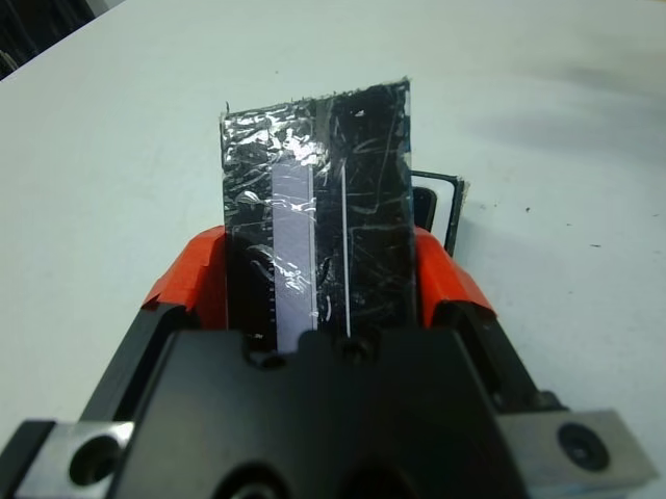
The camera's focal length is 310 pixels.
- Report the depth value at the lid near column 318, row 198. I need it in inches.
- 4.0 in
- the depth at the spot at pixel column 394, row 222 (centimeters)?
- 9.6 cm
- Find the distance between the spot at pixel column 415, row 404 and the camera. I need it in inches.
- 1.9 in
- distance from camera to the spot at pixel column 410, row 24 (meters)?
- 0.216 m
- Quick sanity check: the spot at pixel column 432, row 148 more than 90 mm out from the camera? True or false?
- True
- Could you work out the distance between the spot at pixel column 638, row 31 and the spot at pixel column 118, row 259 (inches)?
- 13.6 in
